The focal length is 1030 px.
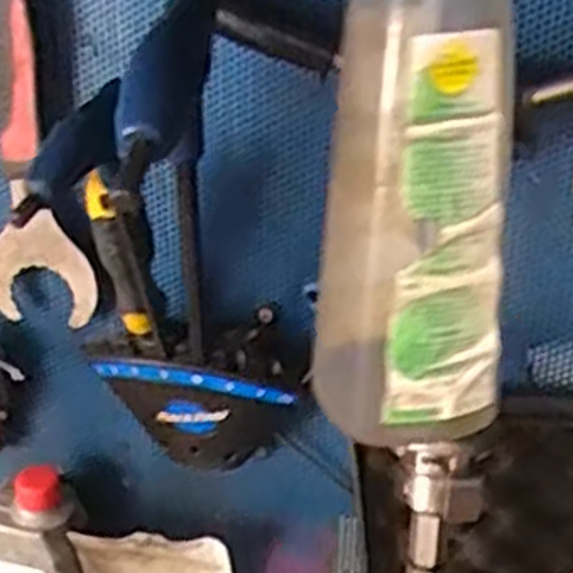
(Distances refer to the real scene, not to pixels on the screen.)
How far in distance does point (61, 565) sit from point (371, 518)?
8.85 inches

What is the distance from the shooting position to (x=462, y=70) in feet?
0.965

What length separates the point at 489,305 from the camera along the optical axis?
326 mm

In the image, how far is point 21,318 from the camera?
67.9cm

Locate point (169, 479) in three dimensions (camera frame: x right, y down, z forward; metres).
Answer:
(-0.082, 0.135, 0.715)

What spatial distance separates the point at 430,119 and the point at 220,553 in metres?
0.468

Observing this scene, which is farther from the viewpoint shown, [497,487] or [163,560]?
[163,560]

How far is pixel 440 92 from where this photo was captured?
29.5 cm

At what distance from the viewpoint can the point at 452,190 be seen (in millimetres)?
306

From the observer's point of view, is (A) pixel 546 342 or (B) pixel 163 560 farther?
(B) pixel 163 560

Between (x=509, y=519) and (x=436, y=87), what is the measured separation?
0.410 m

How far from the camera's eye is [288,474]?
70.4 centimetres

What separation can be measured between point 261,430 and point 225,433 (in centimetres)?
2.3

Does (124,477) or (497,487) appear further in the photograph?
(124,477)

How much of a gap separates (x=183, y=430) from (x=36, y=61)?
0.242 m

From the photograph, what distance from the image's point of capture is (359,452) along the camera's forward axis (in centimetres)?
63.3

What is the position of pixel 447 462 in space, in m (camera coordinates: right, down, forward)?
(0.083, 0.092, 0.540)

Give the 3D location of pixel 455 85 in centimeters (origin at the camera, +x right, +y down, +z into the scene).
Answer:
(4.8, -5.7, 29.5)

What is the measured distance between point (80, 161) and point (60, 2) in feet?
0.515

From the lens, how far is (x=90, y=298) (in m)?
0.656

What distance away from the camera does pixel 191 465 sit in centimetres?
68.2
